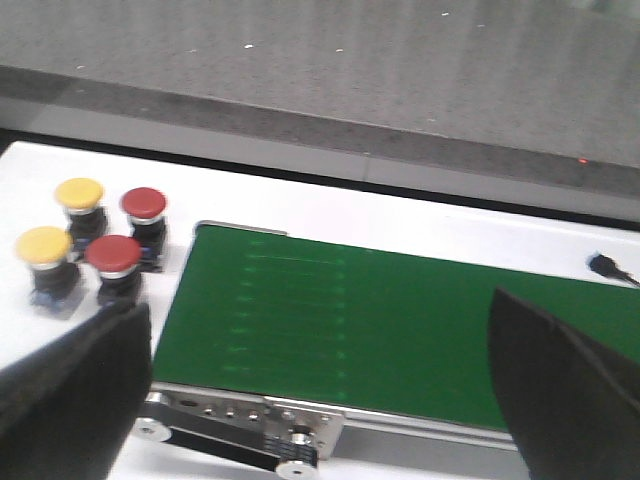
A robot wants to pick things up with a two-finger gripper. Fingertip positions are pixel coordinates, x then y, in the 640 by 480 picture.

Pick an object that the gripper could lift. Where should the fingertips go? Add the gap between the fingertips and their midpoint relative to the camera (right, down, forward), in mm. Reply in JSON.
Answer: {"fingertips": [[17, 290], [80, 249]], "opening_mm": 57, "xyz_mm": [-215, 39, 396]}

